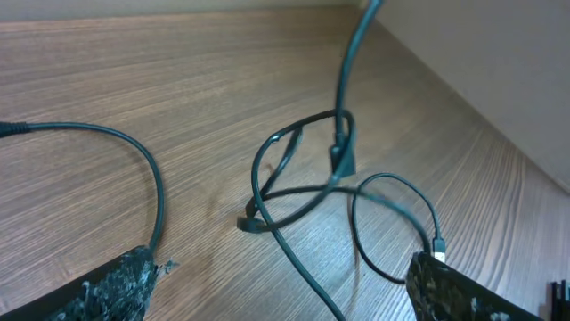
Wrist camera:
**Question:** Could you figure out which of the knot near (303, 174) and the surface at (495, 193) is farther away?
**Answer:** The surface at (495, 193).

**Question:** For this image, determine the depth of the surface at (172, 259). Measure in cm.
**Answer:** 25.9 cm.

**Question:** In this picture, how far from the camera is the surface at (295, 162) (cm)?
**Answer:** 39.0 cm.

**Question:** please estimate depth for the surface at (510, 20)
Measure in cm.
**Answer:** 67.6 cm.

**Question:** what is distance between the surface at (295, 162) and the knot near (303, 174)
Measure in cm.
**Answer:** 1.9 cm.

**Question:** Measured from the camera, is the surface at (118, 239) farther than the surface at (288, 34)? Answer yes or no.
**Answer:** No.

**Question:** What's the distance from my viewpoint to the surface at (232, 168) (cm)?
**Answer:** 34.3 cm.

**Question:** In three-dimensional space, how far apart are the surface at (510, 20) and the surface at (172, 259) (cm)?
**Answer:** 87.0 cm.

